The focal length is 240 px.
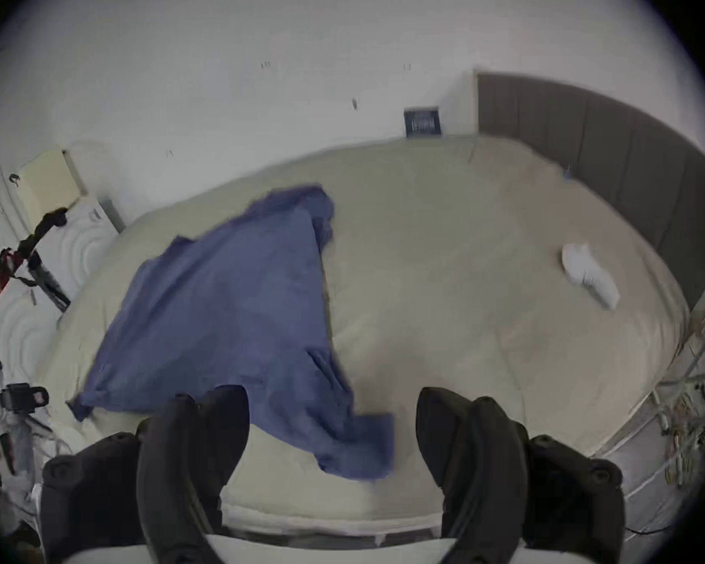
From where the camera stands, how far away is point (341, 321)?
0.32 meters

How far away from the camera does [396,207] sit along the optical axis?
48.9cm

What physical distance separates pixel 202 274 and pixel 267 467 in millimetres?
382

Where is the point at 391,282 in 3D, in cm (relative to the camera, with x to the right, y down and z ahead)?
(5.8, 0.1, 34.8)

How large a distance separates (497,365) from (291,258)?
34.7 cm

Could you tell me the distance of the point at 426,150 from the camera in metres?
0.74

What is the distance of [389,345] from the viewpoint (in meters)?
0.28

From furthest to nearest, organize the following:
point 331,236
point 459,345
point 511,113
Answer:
point 511,113 → point 331,236 → point 459,345

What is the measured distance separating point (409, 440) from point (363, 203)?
1.544 ft

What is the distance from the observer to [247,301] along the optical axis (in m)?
0.35

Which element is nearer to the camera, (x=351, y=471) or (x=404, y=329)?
(x=351, y=471)

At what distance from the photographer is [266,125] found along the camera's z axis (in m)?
0.89

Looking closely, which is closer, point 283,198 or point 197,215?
point 283,198

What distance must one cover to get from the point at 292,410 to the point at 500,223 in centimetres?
46.3

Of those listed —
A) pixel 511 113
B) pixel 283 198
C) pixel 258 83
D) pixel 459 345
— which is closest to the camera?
pixel 459 345

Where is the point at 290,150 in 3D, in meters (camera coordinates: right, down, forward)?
(-0.286, -0.631, 0.994)

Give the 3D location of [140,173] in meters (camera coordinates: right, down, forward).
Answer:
(-1.199, -0.638, 0.888)

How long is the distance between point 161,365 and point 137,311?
7.84 inches

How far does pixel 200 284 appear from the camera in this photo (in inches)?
15.79

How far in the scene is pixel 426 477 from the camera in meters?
0.17

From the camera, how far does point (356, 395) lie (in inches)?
9.64

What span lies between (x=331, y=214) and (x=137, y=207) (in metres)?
1.44

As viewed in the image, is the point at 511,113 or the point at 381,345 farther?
the point at 511,113
